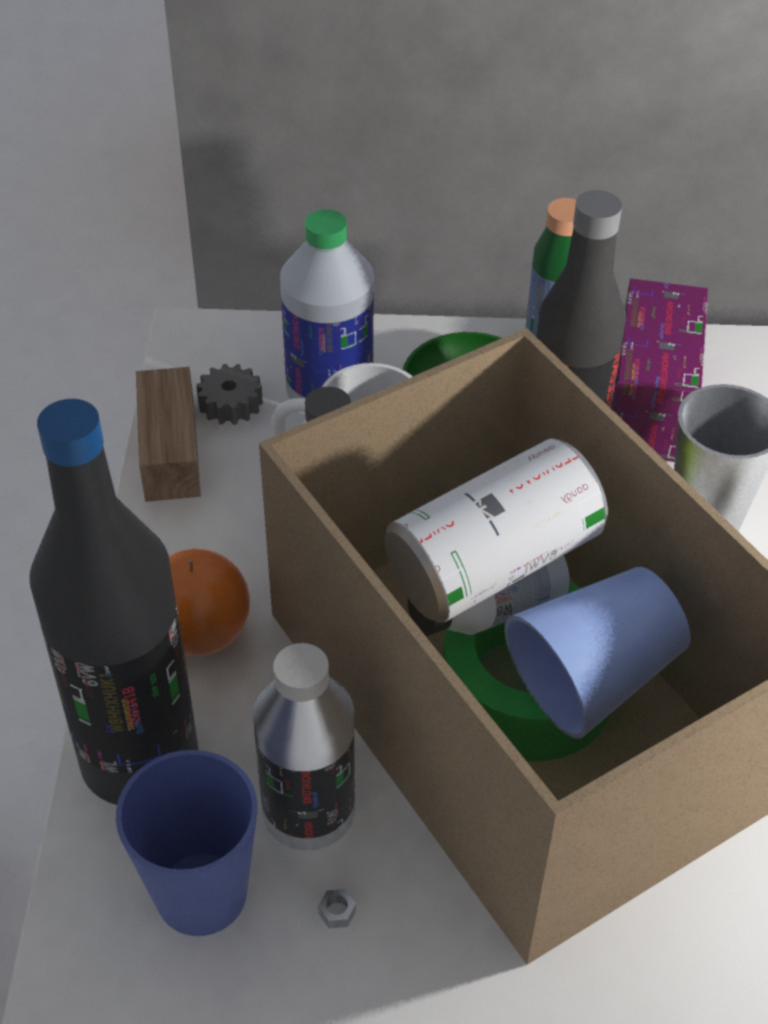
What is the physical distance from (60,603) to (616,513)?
0.37 meters

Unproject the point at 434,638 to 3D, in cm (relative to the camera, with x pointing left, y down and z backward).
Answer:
(-3.4, 8.6, -99.4)

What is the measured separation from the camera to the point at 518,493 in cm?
84.8

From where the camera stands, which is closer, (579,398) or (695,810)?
(695,810)

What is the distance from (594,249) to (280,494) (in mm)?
266

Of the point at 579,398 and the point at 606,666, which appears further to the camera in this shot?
the point at 579,398

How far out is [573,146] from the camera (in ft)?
4.51

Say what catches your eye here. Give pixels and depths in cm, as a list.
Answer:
- bottle [107, 612]: 76.7 cm

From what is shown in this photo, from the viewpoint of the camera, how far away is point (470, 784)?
80.3 centimetres

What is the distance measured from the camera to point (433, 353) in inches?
45.81

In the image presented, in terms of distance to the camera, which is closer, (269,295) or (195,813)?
(195,813)

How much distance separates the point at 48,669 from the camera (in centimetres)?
212.3

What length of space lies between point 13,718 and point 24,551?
1.020ft

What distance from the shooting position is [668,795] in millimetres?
786

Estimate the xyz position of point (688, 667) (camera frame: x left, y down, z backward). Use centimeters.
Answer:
(-19.6, 10.0, -93.9)

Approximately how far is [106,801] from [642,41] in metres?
0.81

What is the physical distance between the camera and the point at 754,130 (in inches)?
53.40

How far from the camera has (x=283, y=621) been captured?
99.2 centimetres
